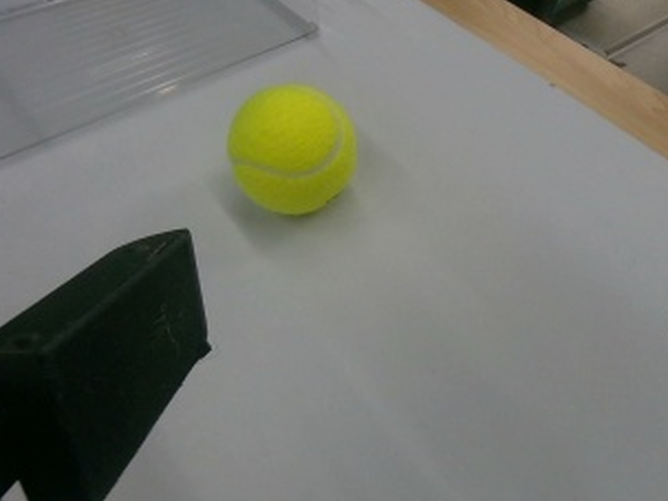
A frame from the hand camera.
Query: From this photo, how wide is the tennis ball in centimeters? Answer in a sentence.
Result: I'd estimate 6.3 centimeters.
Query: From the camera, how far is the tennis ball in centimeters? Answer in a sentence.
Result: I'd estimate 22.7 centimeters.
